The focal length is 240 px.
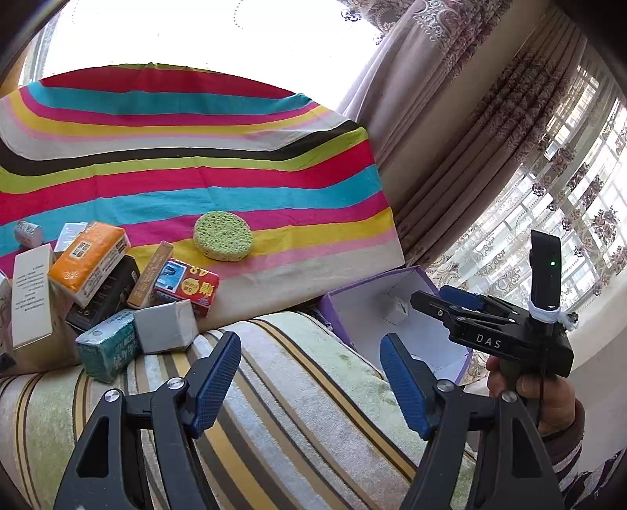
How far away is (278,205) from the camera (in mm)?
393

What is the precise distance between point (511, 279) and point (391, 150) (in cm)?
77.6

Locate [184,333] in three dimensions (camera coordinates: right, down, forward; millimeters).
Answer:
(-92, 46, 158)

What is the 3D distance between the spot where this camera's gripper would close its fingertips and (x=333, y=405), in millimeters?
55

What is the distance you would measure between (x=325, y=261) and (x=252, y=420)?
269 mm

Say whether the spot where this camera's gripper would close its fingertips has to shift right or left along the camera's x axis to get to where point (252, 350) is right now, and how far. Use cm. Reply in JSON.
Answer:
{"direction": "left", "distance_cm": 4.2}

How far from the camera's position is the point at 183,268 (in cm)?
20.9

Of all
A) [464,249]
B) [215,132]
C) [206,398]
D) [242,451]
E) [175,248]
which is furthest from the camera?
[464,249]

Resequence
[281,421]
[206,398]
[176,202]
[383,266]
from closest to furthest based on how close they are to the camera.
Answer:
1. [206,398]
2. [281,421]
3. [176,202]
4. [383,266]

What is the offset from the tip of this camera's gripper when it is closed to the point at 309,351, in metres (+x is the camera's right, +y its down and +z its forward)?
(0.000, 0.028, 0.054)

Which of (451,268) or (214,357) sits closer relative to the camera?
(214,357)

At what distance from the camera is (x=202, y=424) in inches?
2.47

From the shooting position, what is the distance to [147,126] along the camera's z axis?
37.4 cm

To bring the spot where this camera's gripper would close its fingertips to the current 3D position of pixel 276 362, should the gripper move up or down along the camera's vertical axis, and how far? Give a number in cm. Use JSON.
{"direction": "down", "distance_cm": 2.9}

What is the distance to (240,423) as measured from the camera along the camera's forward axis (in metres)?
0.11

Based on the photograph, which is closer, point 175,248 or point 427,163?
point 175,248

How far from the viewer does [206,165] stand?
0.38 meters

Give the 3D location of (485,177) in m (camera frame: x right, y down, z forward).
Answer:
(0.699, -0.374, 0.719)

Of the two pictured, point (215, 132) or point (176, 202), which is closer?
point (176, 202)

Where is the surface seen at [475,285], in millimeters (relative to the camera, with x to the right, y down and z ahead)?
(786, 64, 948)

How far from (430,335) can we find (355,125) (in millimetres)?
525

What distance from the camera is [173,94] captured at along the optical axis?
0.40 meters

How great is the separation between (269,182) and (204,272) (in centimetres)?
27.1

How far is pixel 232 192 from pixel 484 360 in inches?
52.26

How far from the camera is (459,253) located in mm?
1022

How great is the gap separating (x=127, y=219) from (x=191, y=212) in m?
0.09

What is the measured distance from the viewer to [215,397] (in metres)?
0.08
